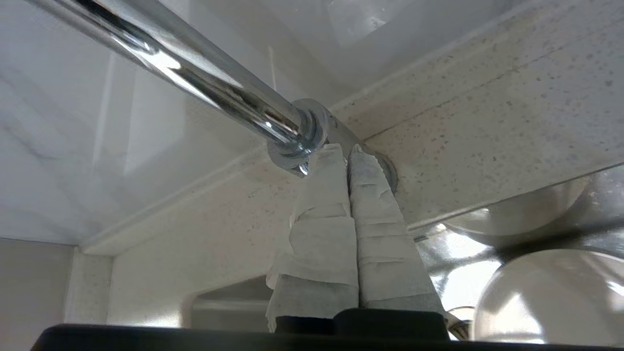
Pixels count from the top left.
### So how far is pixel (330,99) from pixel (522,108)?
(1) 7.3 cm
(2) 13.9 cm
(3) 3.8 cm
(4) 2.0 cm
2

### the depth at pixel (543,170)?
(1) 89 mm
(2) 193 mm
2

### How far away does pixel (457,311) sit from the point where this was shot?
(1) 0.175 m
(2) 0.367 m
2

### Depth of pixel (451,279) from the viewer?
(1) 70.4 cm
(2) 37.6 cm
2

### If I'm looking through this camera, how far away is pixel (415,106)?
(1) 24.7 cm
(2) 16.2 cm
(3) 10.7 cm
1

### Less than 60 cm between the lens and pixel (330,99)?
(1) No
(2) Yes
2

